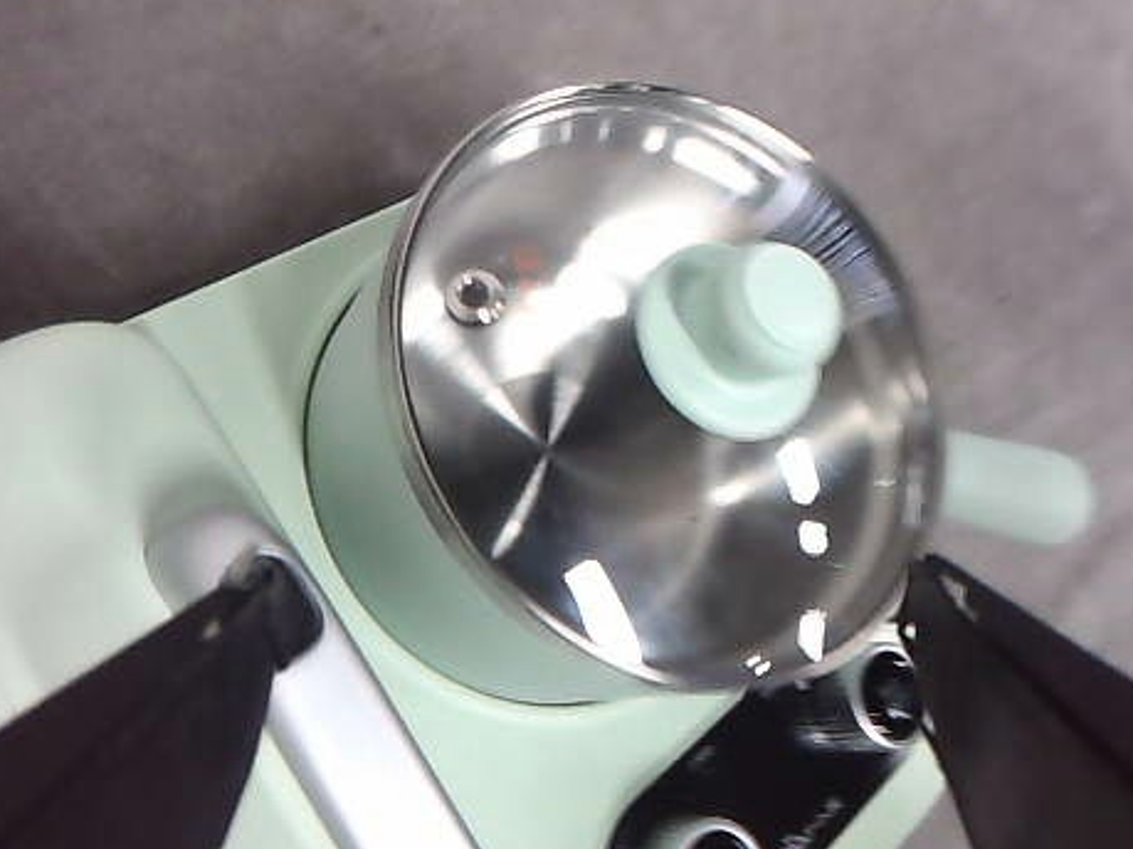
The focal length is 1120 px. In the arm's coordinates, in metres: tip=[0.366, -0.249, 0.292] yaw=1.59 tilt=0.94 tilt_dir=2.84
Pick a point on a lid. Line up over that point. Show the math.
Lid: at (628, 403)
Spot straight below the gripper: (344, 768)
Offset right in the image ≈ 0.053 m
Offset up in the image ≈ 0.079 m
Image right, in the arm's axes = (cos(yaw), sin(yaw)) = (cos(1.59), sin(1.59)) = (-0.019, 1.000)
Image up, in the arm's axes = (-sin(yaw), cos(yaw)) = (-1.000, -0.019)
Move = offset right × image right + offset up × image up = 0.053 × (-0.019, 1.000) + 0.079 × (-1.000, -0.019) = (-0.080, 0.051) m
Goal = tip + move = (0.366, -0.249) + (-0.080, 0.051) = (0.286, -0.198) m
Length of the move = √((-0.080)² + 0.051²) = 0.095 m
Lined up before moving (within 0.02 m)? 0.095 ≥ 0.02, so no
